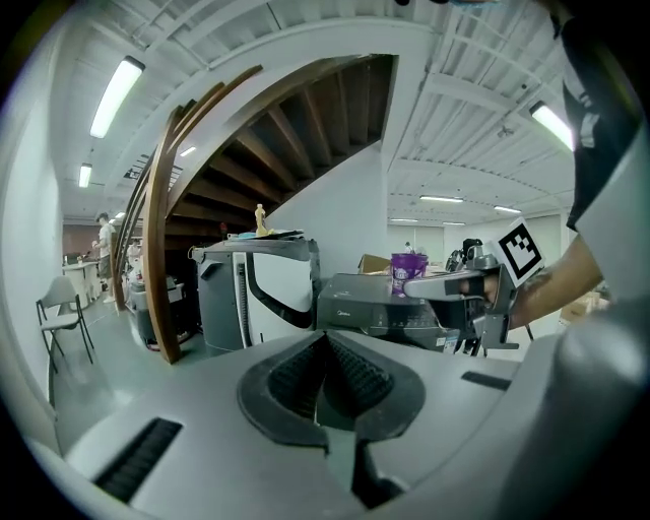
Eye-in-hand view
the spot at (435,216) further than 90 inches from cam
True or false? True.
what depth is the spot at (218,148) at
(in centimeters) Roughly 76.9 centimeters.
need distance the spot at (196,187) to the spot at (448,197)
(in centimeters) Roughly 455.1 centimeters.
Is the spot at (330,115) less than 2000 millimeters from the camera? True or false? True.
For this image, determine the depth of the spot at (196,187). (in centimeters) Roughly 97.0 centimeters.
